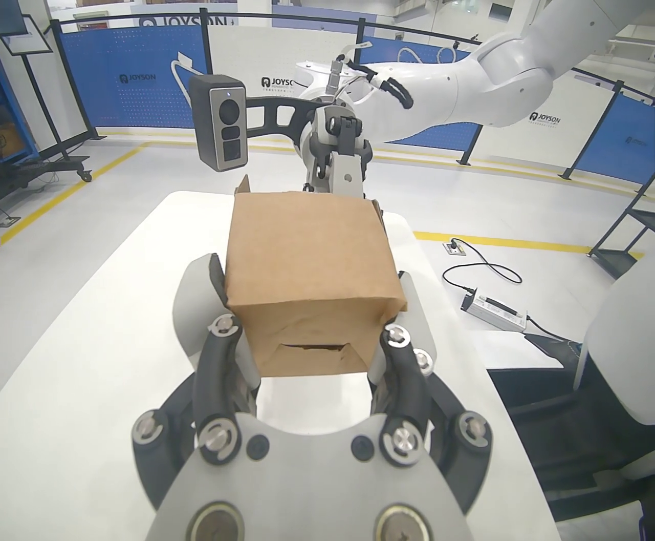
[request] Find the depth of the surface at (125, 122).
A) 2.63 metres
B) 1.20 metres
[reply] A
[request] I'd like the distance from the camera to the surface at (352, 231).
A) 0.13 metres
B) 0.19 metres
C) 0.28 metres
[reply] A
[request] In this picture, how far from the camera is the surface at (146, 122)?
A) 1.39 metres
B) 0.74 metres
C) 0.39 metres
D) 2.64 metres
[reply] D
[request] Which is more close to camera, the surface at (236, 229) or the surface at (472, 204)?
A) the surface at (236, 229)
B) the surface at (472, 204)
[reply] A
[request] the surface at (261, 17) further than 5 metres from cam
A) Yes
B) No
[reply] B
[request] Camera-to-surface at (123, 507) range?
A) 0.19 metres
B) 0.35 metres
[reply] A
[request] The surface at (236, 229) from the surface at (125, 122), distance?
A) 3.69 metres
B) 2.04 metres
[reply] A
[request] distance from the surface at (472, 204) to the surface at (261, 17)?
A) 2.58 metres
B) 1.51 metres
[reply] A
